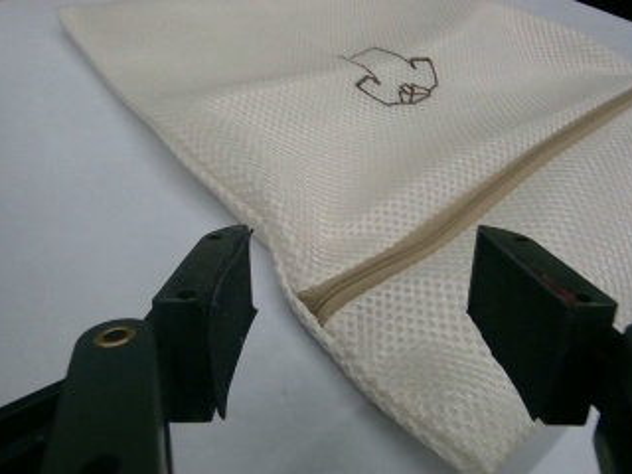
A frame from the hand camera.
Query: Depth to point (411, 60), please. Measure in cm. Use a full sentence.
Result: The distance from the camera to point (411, 60) is 29.9 cm.
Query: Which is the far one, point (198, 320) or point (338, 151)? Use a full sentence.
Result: For point (198, 320) versus point (338, 151), the deeper object is point (338, 151).
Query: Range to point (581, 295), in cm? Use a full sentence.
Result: Along the camera's viewing axis, point (581, 295) is 7.0 cm out.
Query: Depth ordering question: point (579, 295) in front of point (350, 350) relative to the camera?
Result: Yes
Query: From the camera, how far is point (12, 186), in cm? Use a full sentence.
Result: The estimated depth of point (12, 186) from the camera is 20.4 cm.
